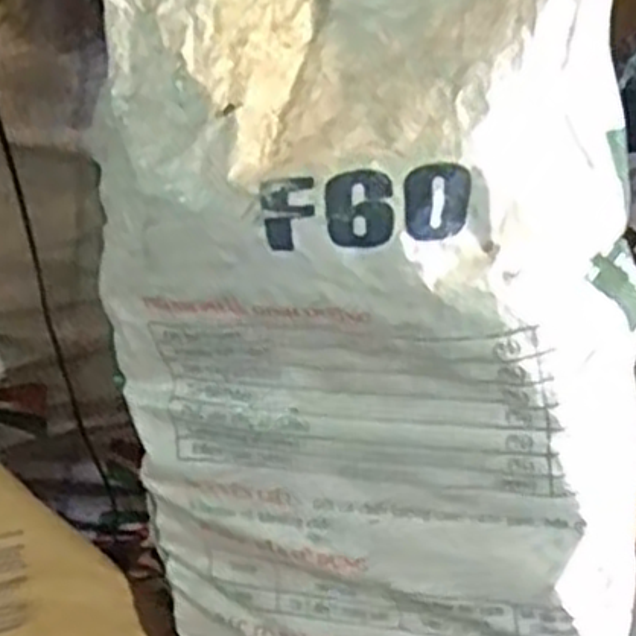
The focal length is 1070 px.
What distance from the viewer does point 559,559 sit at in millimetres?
759

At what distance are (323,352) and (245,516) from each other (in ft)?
0.594

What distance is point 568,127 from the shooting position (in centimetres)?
79.0

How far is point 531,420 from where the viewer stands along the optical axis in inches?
28.16

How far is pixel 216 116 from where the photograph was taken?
0.729 m

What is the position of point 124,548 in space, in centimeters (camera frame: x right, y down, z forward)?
(-23.2, 27.5, 124.9)

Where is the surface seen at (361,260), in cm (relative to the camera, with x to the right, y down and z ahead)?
(2.8, -3.7, 70.3)

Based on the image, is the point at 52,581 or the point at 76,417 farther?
the point at 76,417

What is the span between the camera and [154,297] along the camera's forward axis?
0.807 meters

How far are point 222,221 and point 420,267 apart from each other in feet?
0.445

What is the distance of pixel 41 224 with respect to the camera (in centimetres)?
99.8

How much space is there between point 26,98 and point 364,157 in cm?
40.1

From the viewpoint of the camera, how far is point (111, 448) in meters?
1.169

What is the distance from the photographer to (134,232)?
0.778 meters

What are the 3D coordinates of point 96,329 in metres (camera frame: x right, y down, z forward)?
(-0.223, 0.011, 1.068)

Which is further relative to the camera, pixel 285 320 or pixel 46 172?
pixel 46 172

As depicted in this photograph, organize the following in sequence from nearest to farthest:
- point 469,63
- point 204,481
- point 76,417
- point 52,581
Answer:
point 469,63, point 204,481, point 52,581, point 76,417

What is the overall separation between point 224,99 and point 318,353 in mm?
187

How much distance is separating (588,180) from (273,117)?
9.40 inches

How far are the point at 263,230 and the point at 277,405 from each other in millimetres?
150

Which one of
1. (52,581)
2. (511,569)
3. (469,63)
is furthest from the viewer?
(52,581)

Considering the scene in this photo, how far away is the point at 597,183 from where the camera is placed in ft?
2.646

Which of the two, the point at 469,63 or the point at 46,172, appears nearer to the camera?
the point at 469,63
